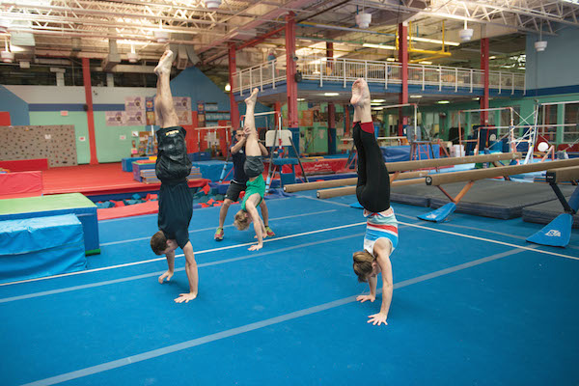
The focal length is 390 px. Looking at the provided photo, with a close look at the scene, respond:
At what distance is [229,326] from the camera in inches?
125

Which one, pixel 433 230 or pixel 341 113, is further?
pixel 341 113

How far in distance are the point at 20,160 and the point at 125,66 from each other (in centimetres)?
741

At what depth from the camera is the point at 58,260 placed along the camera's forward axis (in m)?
4.54

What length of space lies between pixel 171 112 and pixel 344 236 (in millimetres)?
3257

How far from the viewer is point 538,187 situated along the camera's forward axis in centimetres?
810

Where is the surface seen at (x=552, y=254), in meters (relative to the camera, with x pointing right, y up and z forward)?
(3.13, -0.73, 4.68)

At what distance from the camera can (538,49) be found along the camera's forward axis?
58.9 feet

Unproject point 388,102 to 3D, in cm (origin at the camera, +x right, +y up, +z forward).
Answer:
(601, 548, 2389)

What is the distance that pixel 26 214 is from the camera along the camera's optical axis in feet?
16.3

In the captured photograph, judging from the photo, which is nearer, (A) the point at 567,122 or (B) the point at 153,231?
(B) the point at 153,231

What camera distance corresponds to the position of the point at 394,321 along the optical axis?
10.4 ft

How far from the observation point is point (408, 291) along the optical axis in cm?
377

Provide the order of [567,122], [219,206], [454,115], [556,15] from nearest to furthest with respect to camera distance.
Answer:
[219,206], [556,15], [567,122], [454,115]

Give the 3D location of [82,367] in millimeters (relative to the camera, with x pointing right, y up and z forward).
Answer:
(-1397, -1175, 2654)

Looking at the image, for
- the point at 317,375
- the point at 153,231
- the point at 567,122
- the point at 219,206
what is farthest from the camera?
the point at 567,122

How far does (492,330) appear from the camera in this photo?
9.74 feet

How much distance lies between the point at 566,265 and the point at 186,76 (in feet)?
73.6

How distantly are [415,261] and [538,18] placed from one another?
823 inches

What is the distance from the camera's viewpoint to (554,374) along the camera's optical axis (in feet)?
7.87

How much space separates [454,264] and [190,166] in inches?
122

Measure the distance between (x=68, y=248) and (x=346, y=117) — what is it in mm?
22777

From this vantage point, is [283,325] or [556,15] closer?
[283,325]
